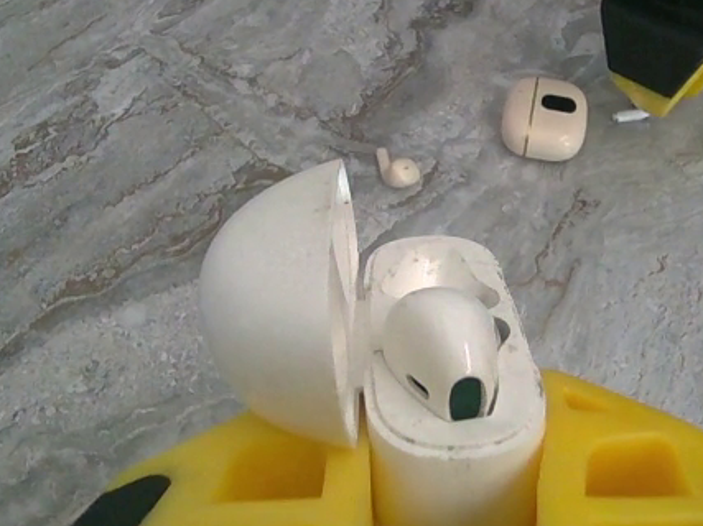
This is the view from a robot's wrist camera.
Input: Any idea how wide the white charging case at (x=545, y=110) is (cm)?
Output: 4.4
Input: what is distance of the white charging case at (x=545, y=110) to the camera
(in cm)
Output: 34.4
